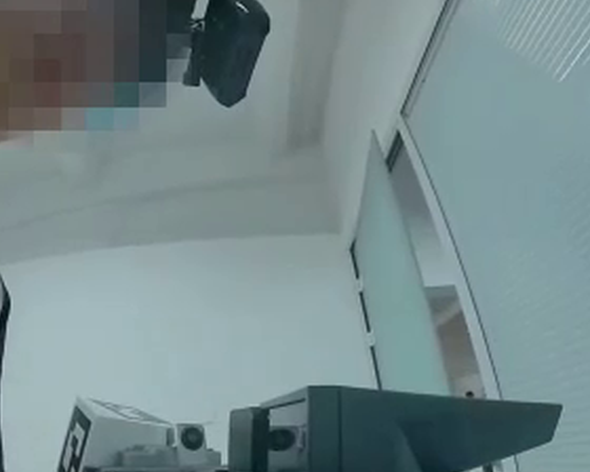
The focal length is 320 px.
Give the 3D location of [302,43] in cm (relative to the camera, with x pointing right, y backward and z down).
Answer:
(2.1, -191.2, -118.9)

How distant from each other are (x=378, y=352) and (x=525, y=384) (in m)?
1.011

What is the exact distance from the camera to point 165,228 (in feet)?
7.001

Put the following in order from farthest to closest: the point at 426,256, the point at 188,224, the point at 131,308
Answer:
the point at 188,224
the point at 131,308
the point at 426,256

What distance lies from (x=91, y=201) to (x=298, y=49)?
1.786 m

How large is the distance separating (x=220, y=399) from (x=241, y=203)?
1.279 meters

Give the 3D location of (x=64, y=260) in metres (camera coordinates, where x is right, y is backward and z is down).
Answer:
(-1.619, -2.047, 0.097)

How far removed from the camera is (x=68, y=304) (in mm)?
1867

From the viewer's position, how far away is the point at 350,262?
1915mm

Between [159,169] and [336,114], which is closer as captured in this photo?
[336,114]

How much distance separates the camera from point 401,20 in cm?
110.0

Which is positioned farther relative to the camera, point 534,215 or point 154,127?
point 154,127

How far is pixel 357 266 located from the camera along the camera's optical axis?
1.837 metres

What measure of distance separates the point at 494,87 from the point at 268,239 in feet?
5.078

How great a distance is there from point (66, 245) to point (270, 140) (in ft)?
5.388

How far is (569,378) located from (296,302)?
145.9cm

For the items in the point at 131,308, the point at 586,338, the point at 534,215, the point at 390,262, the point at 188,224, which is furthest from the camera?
the point at 188,224

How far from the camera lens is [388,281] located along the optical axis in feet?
3.883

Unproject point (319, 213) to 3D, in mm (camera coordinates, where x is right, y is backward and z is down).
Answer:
(158, -2145, -150)

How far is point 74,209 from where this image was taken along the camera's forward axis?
2.277 meters

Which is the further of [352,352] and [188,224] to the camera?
[188,224]

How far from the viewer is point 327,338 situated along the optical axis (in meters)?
1.666

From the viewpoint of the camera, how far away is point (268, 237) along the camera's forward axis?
6.734 ft
